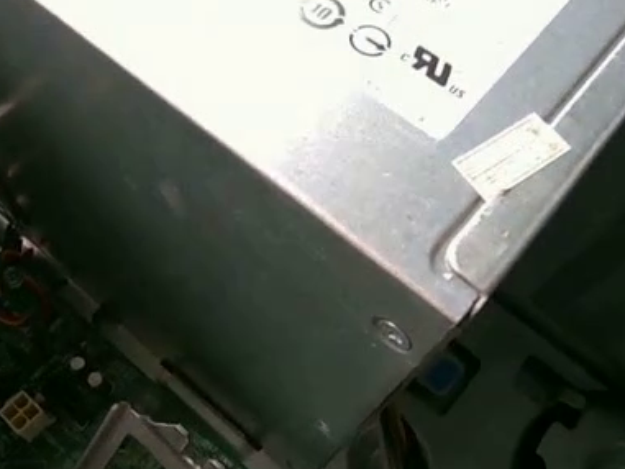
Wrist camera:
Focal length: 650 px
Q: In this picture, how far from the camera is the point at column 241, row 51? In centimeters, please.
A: 8.8 cm
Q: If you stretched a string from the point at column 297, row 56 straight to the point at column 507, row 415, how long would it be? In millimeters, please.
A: 175 mm
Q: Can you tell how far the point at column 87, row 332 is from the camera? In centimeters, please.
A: 21.0 cm
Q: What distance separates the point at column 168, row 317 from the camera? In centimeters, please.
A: 17.5 cm
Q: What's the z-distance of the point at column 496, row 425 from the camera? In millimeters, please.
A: 223 mm
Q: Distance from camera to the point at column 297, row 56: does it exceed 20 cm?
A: No
